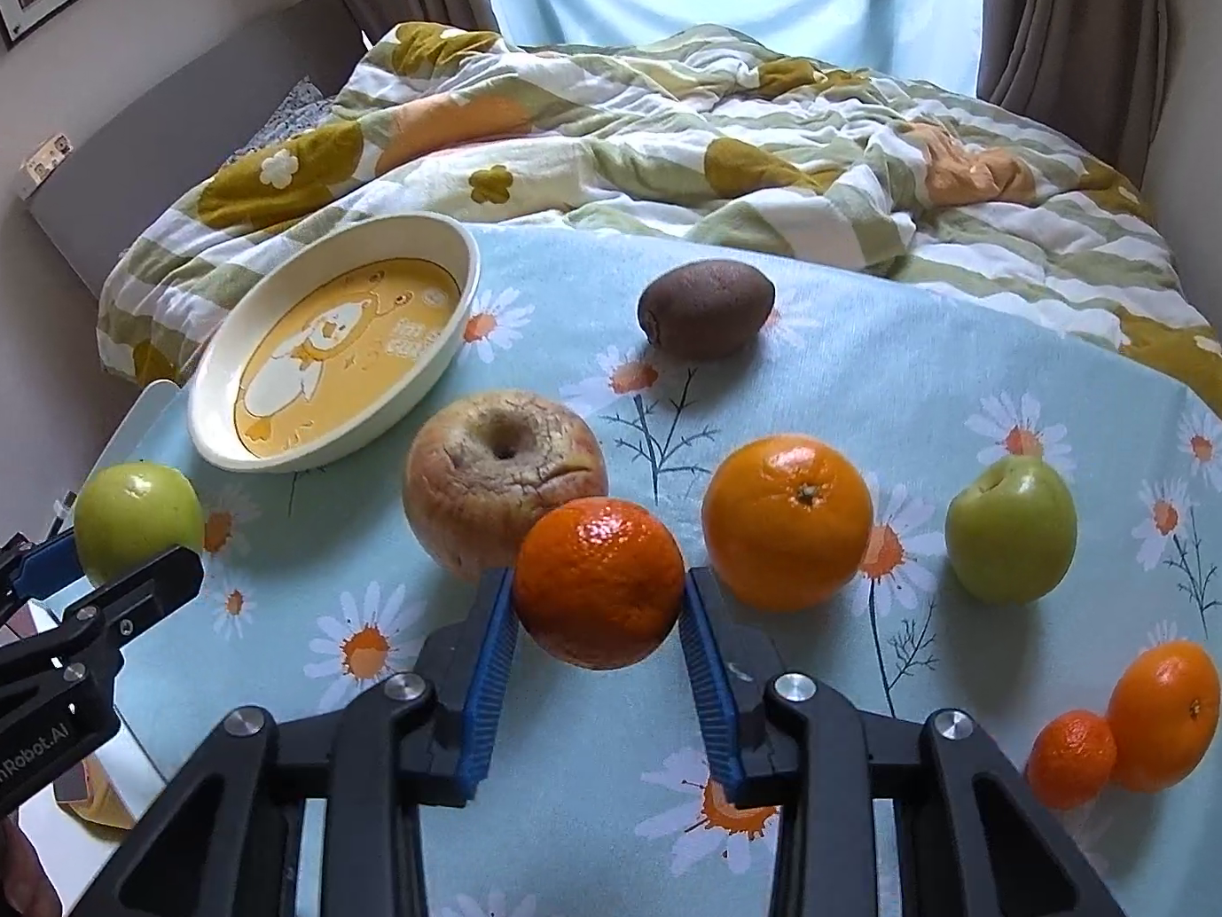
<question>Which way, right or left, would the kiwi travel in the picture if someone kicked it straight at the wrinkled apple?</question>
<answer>left</answer>
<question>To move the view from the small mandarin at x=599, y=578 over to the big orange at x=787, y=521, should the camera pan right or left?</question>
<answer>right</answer>
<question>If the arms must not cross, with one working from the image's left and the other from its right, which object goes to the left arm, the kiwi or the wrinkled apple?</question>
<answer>the wrinkled apple</answer>
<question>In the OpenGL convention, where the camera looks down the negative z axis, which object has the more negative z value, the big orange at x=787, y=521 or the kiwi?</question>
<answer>the kiwi</answer>
